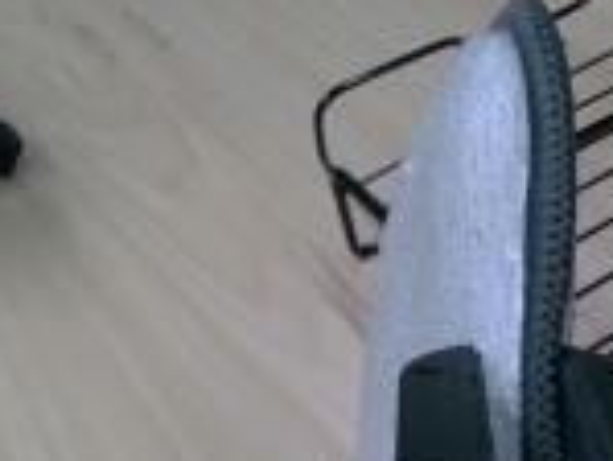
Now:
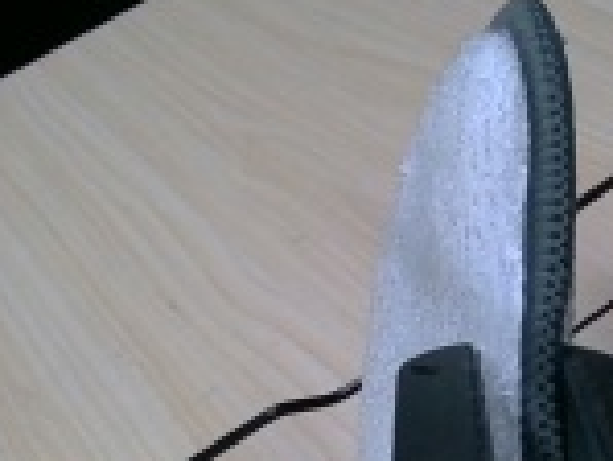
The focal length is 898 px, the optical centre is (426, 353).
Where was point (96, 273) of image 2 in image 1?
[258, 24]
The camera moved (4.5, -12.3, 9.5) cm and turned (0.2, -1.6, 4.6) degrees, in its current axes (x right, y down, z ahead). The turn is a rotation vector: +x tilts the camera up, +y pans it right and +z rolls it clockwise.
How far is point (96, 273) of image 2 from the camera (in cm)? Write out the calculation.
Match in image 1: (258, 24)
Lens distortion: small
With the camera's turn undone = (258, 24) rotated by (-0.2, 1.6, -4.6) degrees = (258, 43)
Parallax in y = 43 - 273 = -230 px
Pixels from centre = 43 - 353 = -310 px
Depth = (focal length × move down - pixels from centre × move ahead) / parallax = (898 × (-12.3) - (-310) × 9.5) / (-230) = (-11045.4 - (-2945)) / (-230) = -8100.4 / (-230) = 35.2 cm
